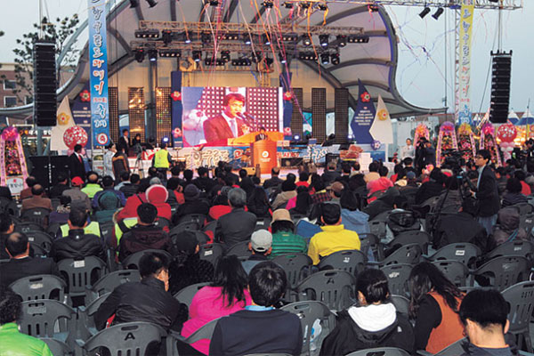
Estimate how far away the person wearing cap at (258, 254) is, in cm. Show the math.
Edges: (262, 228), (247, 274)
Physical span: about 37.2 cm
Span in the image = sqrt((262 - 247)^2 + (274 - 228)^2) = 48 px
Focal length: about 600 px
Distance from the camera = focal length * physical span / span in the image = 600 * 37.2 / 48 = 465.0 cm
